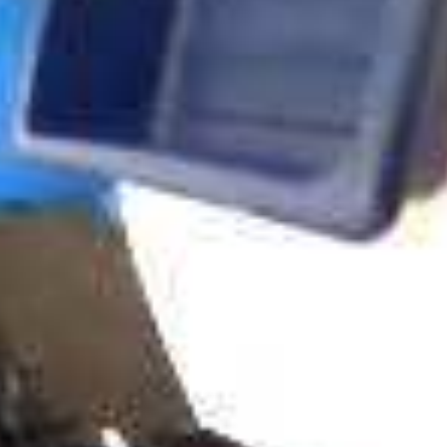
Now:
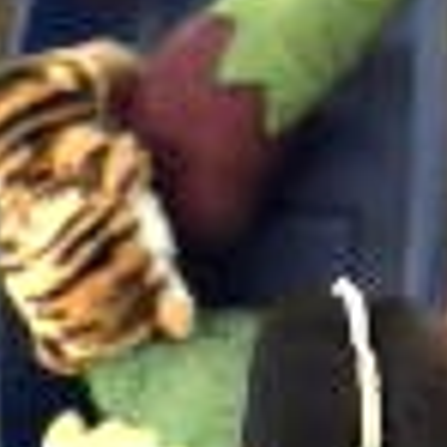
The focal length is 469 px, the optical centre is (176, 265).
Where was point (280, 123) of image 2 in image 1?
out of view
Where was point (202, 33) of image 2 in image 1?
out of view
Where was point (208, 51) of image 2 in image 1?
out of view
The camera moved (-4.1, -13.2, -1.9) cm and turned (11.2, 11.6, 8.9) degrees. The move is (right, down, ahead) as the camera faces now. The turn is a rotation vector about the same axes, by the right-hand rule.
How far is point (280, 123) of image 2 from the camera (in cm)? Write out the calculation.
Match in image 1: out of view, so can't triangulate
Depth ≈ 20.6 cm
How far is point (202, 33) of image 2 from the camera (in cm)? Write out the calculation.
Match in image 1: out of view, so can't triangulate
Depth ≈ 20.6 cm
